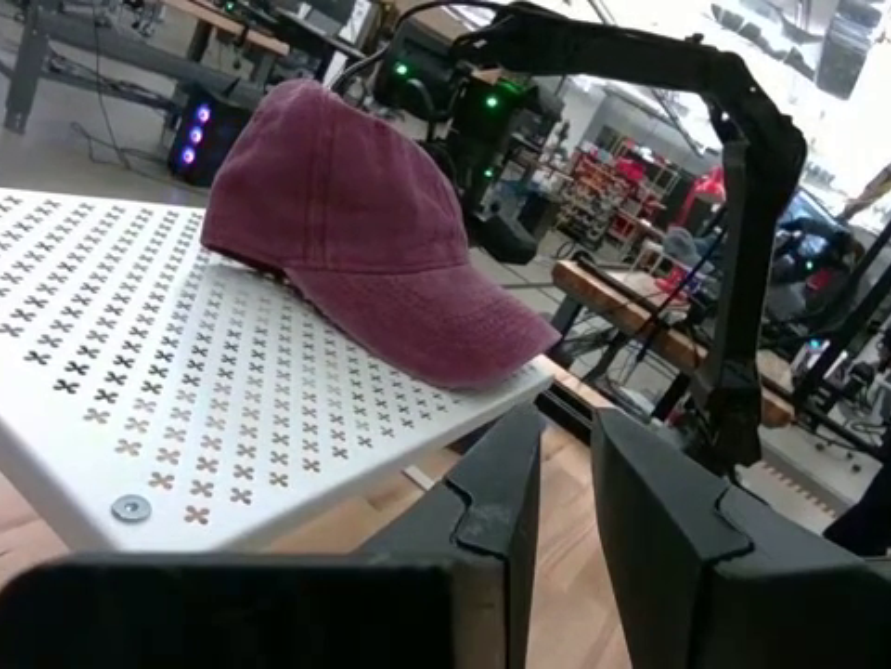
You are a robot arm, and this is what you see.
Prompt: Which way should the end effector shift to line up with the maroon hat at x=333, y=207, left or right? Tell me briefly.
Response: The maroon hat at x=333, y=207 is positioned to the gripper's left.

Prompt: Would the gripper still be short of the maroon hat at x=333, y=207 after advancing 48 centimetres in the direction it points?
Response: No

